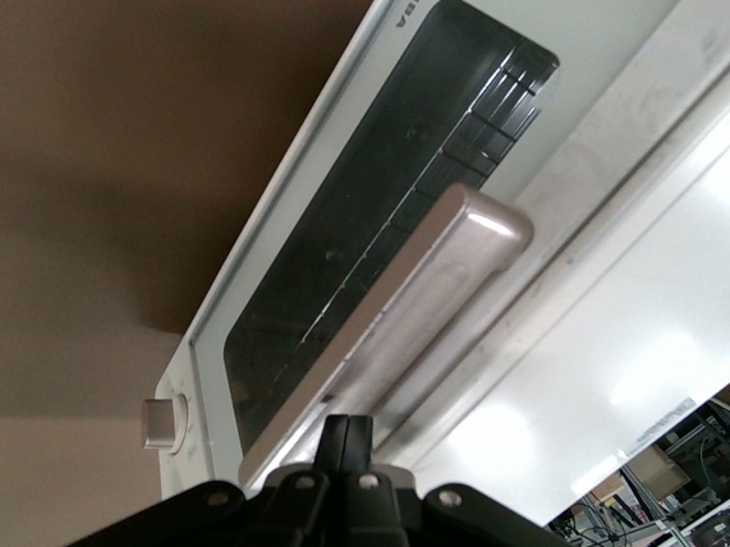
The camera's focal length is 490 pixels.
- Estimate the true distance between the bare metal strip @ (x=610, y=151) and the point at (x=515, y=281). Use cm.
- 4.2 cm
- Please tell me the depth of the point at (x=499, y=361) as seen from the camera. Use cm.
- 14.5 cm
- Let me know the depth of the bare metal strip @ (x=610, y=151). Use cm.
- 12.4 cm
